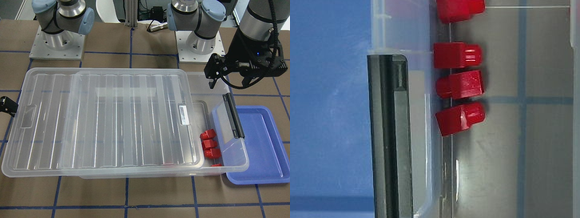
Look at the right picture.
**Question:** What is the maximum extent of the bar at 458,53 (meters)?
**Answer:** 0.058 m

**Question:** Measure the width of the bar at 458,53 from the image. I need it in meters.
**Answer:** 0.030 m

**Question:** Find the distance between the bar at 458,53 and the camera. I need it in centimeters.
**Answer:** 44.2 cm

